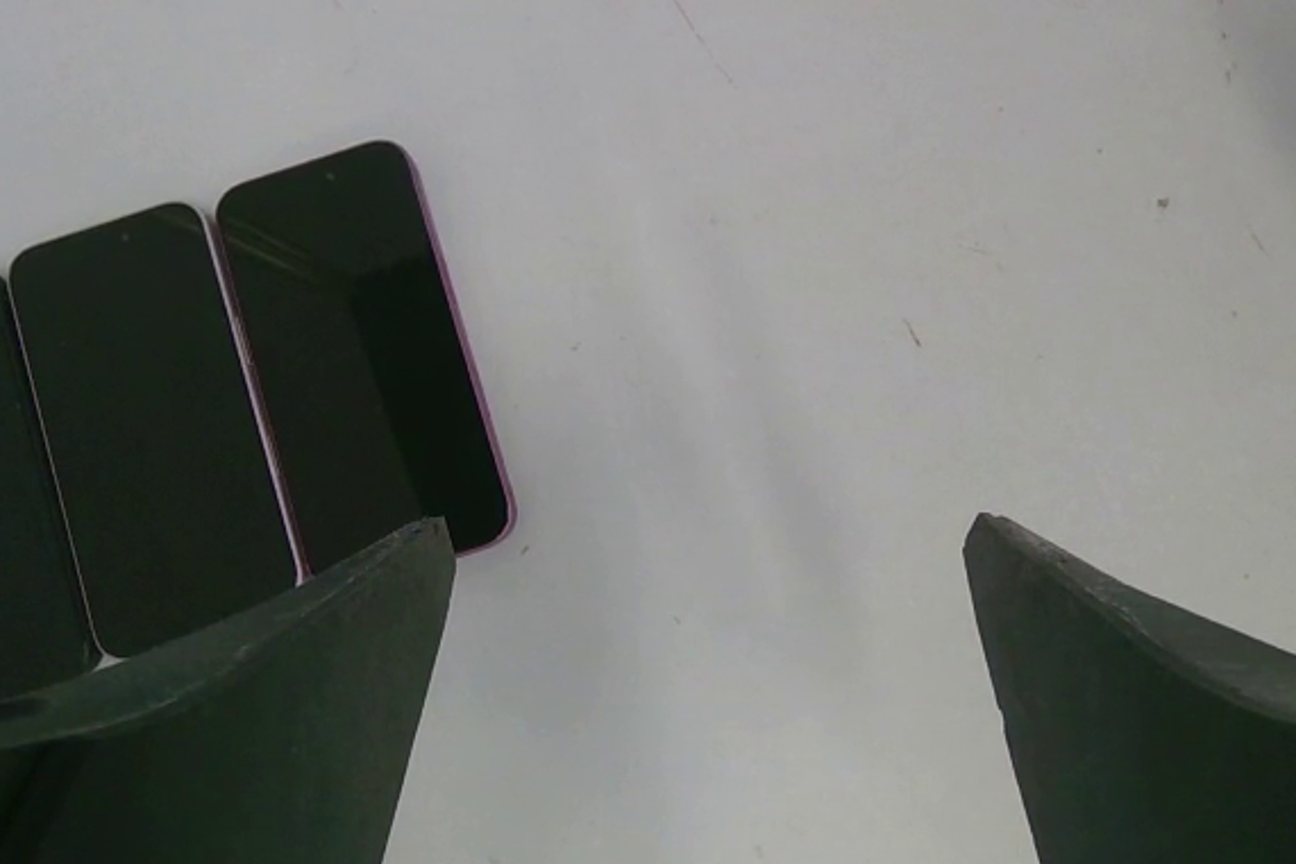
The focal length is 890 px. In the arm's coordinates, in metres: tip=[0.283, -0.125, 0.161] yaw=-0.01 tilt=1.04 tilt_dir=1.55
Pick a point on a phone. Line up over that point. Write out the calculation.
Phone: at (150, 422)
Where the gripper would land: (713, 546)
Gap right in the image ≈ -0.192 m
Gap up in the image ≈ 0.043 m
Image right, in the arm's axes = (cos(yaw), sin(yaw)) = (cos(-0.01), sin(-0.01)) = (1.000, -0.010)
Image up, in the arm's axes = (-sin(yaw), cos(yaw)) = (0.010, 1.000)
Move = gap right * image right + gap up * image up = -0.192 * (1.000, -0.010) + 0.043 * (0.010, 1.000) = (-0.192, 0.045) m
Goal = tip + move = (0.283, -0.125) + (-0.192, 0.045) = (0.091, -0.080) m
Length of the move = sqrt((-0.192)^2 + 0.045^2) = 0.197 m
Lined up to begin with (within 0.02 m)? 0.197 >= 0.02, so no
